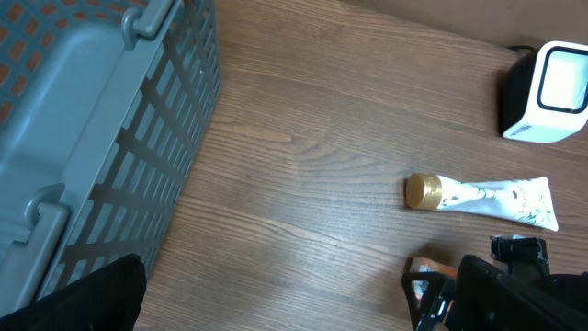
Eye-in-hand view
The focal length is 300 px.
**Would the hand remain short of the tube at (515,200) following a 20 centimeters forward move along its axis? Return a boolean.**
true

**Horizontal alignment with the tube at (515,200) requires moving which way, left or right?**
right

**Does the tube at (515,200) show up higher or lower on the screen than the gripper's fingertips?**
higher

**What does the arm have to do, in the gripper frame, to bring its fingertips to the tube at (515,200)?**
28.9 centimeters right / 13.9 centimeters down / 25.8 centimeters forward

